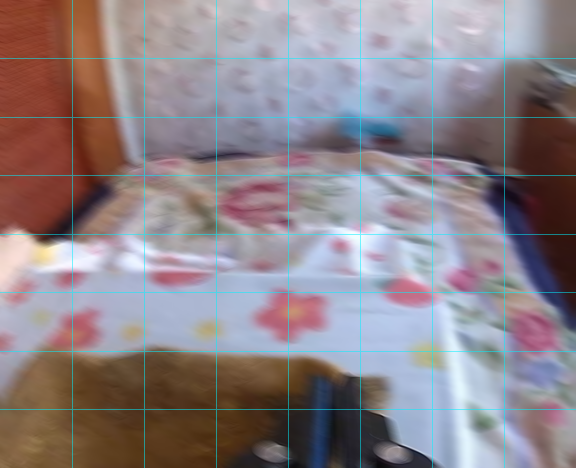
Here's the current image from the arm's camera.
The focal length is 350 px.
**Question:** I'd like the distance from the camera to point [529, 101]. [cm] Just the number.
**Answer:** 145.2

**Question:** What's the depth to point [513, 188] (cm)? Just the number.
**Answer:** 97.4

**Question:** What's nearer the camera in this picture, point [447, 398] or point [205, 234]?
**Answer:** point [447, 398]

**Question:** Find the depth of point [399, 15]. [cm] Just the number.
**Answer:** 147.5

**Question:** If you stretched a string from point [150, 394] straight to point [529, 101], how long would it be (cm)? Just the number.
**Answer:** 205.1

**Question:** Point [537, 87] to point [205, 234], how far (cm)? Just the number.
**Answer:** 177.3

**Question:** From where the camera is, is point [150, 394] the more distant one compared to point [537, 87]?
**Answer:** no

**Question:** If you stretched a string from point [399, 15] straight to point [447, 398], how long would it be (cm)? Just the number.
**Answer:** 186.2

